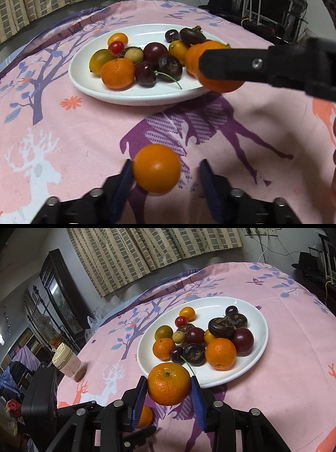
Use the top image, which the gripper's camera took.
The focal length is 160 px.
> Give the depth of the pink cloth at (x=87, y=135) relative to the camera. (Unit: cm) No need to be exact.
Somewhere near 15 cm.
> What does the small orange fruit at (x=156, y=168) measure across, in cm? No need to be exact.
About 4 cm across.
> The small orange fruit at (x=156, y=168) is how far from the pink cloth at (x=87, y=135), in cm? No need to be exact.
roughly 9 cm
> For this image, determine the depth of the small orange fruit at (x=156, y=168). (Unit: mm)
Around 104 mm.
